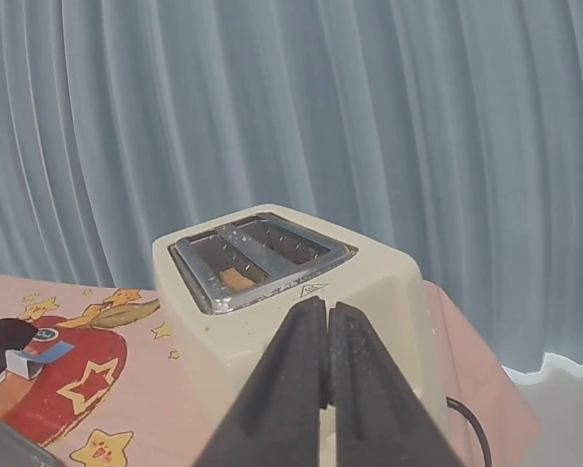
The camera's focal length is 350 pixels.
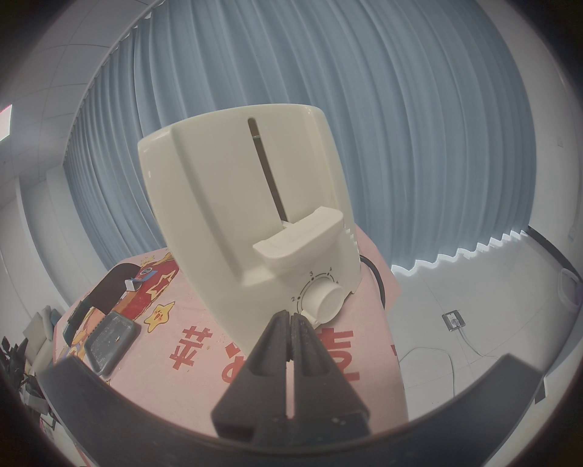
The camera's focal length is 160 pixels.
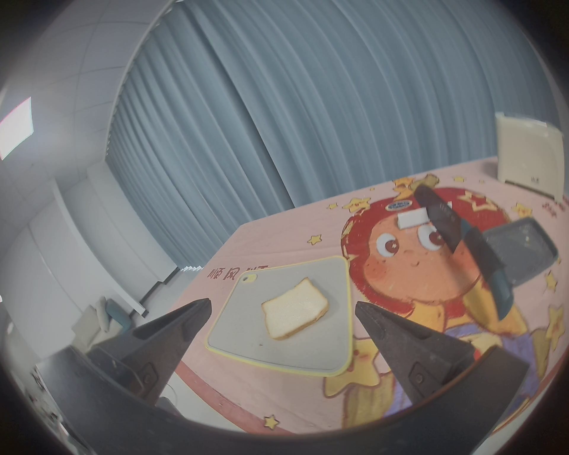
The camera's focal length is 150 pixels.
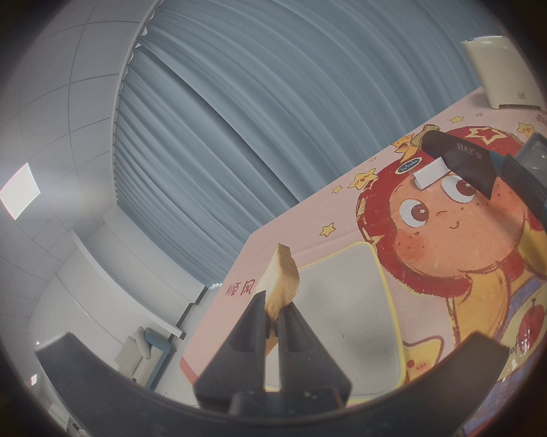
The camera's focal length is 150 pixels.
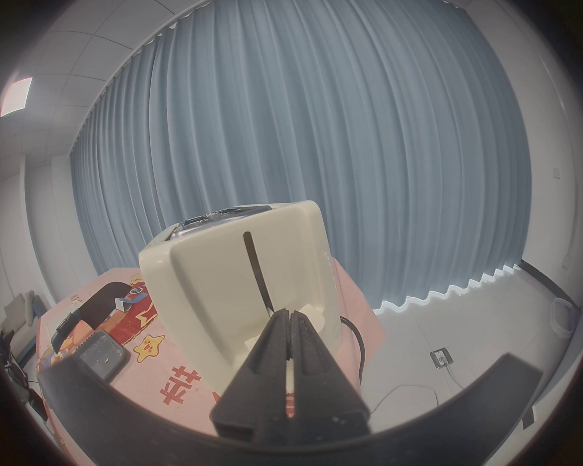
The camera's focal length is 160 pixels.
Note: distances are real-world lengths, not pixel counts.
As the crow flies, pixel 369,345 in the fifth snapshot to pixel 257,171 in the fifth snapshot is 83.9cm.
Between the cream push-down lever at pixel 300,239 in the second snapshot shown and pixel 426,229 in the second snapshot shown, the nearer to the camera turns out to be the cream push-down lever at pixel 300,239 in the second snapshot shown.
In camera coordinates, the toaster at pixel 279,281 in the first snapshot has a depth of 19.3cm.
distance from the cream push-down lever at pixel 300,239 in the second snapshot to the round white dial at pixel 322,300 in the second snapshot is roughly 4.3cm
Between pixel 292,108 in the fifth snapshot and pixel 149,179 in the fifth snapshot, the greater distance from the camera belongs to pixel 149,179 in the fifth snapshot.
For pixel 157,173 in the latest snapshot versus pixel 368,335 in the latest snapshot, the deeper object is pixel 157,173 in the latest snapshot.
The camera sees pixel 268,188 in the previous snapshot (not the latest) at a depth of 107.2cm.
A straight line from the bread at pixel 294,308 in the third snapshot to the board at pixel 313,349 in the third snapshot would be 7.0cm long.
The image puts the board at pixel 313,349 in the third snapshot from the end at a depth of 15.8cm.
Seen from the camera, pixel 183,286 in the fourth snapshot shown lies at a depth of 279.1cm.
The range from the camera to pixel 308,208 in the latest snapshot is 10.1cm.
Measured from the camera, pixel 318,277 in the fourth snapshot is 21.5cm away.
